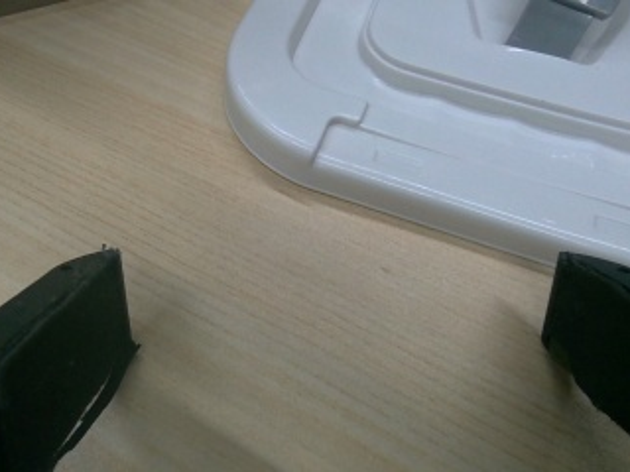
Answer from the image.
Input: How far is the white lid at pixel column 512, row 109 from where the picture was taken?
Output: The camera is separated from the white lid at pixel column 512, row 109 by 4.7 inches.
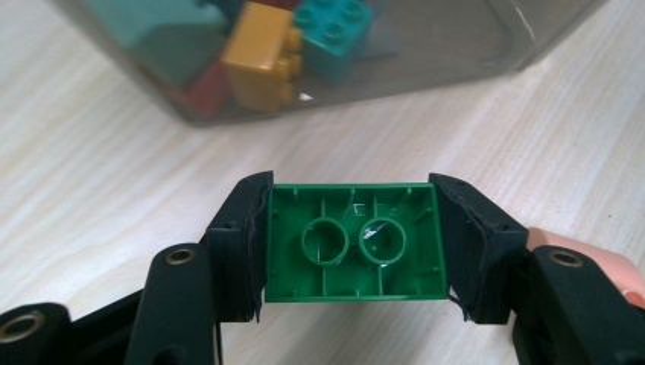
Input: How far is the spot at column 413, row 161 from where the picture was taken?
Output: The camera is separated from the spot at column 413, row 161 by 6.0 inches.
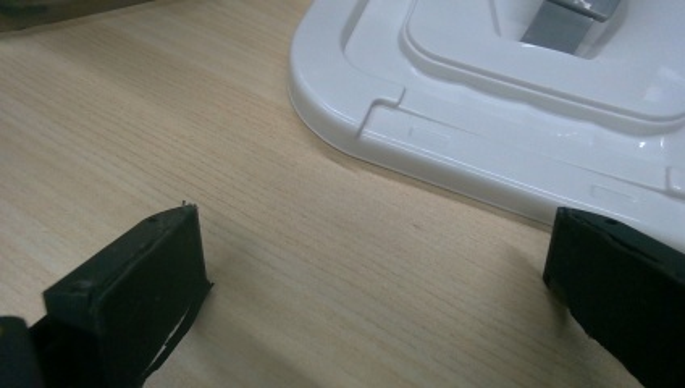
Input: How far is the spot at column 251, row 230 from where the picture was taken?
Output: The camera is separated from the spot at column 251, row 230 by 4.0 inches.
